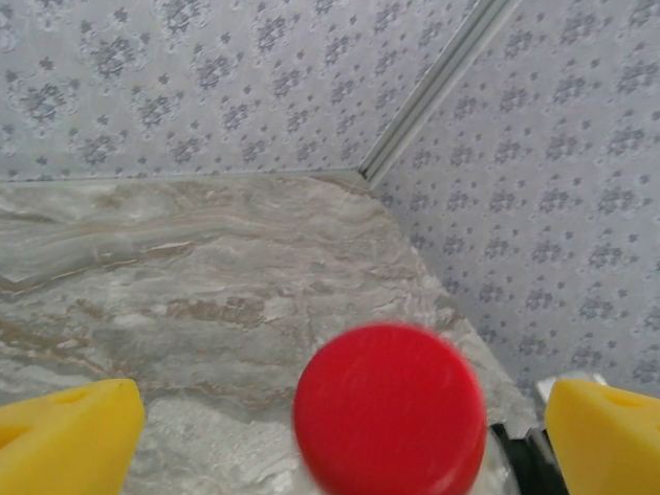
| nearer to lens (point column 23, row 59 / point column 352, row 482) | point column 352, row 482 |
| depth reading for the blurred red cap seen at column 390, row 410 | 6.6cm |
| depth reading for point column 105, row 225 | 49.3cm |
| point column 279, row 402 distance from viewpoint | 46.3cm |
| which farther point column 344, row 271 or point column 153, row 334 | point column 344, row 271 |
